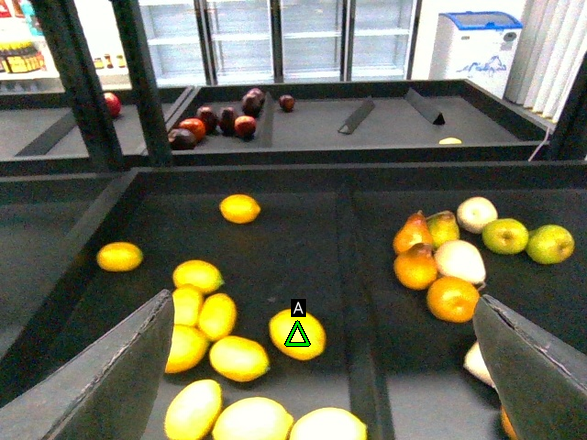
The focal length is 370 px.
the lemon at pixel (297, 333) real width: 3.2 inches
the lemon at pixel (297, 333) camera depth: 20.1 inches
